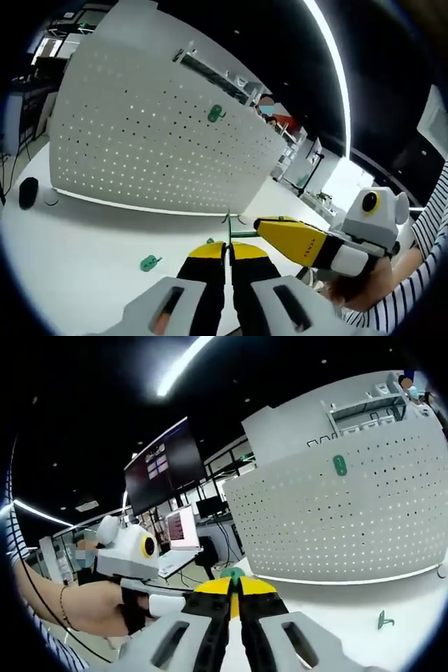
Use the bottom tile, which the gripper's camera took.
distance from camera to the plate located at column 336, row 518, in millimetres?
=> Approximately 278 mm.
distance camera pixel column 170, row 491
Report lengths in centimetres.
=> Looks like 69.3 cm.
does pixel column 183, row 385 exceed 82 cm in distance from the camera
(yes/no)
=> Yes
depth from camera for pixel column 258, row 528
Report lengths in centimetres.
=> Estimated at 45.5 cm.
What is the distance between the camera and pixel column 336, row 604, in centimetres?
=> Pixel column 336, row 604 sits about 23.5 cm away.
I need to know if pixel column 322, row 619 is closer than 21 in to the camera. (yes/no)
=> Yes
